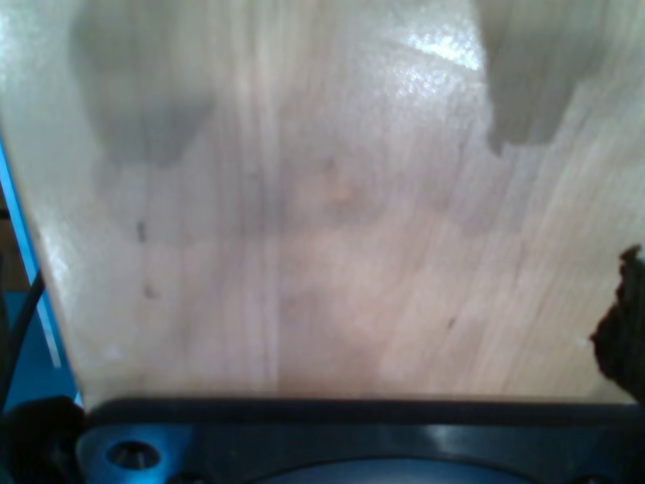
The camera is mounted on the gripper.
From the viewpoint of this shot, is the spot at (326,405) under 8 cm away? Reply YES or NO. NO
Estimate how far from the lens the spot at (505,255) is. Roughly 11.4 cm from the viewpoint.
Would you say the spot at (578,88) or the spot at (307,450) is farther from the camera? The spot at (307,450) is the more distant one.
The spot at (40,258) is less than 27 cm from camera, true? Reply YES or NO. YES
What distance separates the spot at (220,183) from the camera? The depth is 10.2 cm.
